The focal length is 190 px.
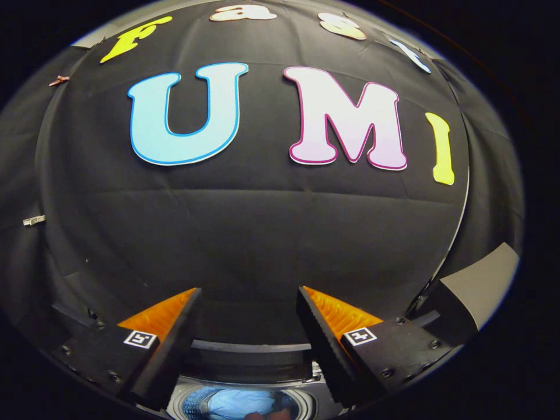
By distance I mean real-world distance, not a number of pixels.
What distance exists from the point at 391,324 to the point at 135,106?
22.95 inches

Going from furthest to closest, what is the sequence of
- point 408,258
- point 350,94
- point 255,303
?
1. point 408,258
2. point 255,303
3. point 350,94

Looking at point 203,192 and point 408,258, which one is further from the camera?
point 408,258

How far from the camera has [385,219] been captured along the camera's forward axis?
17.94 inches

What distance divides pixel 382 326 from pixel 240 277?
406 millimetres

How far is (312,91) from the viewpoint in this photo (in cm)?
36.1

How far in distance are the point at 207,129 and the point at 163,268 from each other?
1.306 feet

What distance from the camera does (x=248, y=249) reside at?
41.2 centimetres

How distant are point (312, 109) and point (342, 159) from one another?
0.146 m

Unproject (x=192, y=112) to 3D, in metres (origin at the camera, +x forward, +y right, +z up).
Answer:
(0.331, -0.179, 0.248)

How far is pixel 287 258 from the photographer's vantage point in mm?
432

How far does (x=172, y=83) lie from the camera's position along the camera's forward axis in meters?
0.300

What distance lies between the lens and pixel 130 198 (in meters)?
0.343

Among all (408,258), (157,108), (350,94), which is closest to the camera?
(157,108)

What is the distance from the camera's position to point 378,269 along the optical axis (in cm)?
48.7

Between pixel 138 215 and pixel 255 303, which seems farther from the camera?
pixel 255 303

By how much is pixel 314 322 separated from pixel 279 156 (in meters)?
0.352

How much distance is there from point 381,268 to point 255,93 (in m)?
0.617

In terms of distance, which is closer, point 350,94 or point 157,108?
point 157,108

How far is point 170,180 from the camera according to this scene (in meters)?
0.353

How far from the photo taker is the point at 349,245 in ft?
1.477

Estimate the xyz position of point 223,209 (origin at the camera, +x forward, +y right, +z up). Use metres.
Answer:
(0.385, -0.116, 0.001)

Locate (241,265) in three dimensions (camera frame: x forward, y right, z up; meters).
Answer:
(0.419, -0.087, -0.148)
